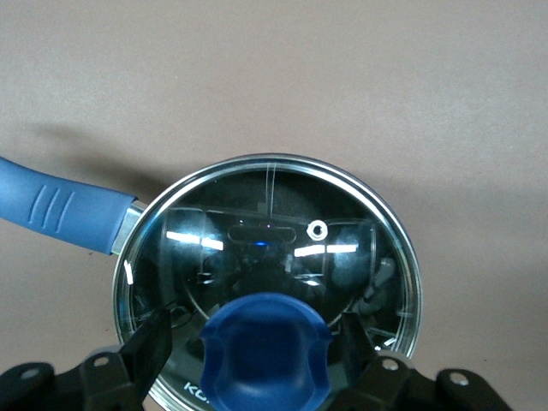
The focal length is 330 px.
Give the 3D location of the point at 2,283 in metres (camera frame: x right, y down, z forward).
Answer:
(-0.225, 0.061, 0.271)

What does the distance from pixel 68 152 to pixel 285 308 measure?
217mm

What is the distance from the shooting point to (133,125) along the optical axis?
0.821 feet

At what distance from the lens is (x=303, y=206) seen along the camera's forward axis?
0.610 ft

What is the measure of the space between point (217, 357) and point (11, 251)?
229 mm

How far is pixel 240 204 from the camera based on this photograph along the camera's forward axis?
186mm

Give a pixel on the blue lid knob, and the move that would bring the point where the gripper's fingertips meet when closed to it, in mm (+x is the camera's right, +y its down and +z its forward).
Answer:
[268, 351], offset (7, 0, -20)

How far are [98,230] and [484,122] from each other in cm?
27.8

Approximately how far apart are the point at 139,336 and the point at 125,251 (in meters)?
0.07

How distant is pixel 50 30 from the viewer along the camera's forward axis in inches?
9.42

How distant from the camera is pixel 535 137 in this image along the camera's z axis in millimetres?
254

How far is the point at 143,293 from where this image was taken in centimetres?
19.1

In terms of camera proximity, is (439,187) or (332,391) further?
(439,187)

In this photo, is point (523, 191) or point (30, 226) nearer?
point (30, 226)

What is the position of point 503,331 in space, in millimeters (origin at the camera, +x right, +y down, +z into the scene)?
(194, 104, 280)

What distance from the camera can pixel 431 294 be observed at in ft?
0.90

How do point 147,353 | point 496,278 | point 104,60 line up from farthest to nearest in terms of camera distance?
point 496,278 > point 104,60 > point 147,353

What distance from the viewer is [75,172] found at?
256 millimetres
